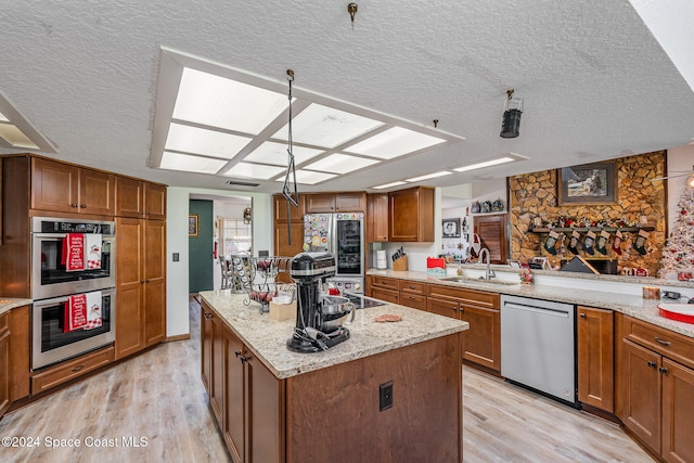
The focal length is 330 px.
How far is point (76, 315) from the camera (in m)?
2.877
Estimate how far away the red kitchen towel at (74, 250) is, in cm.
285.2
